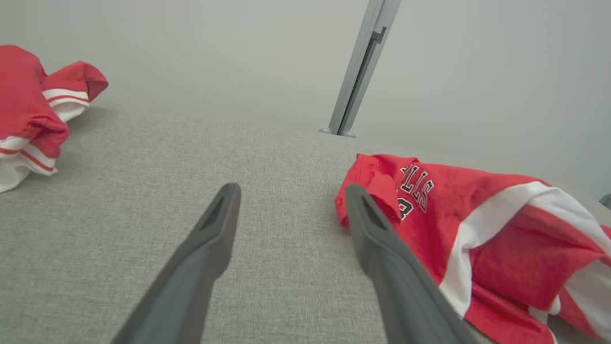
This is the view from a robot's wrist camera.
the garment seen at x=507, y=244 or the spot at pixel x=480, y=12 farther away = The spot at pixel x=480, y=12.
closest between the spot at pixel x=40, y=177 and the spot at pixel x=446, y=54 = The spot at pixel x=40, y=177.
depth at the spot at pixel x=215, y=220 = 8.5 cm.
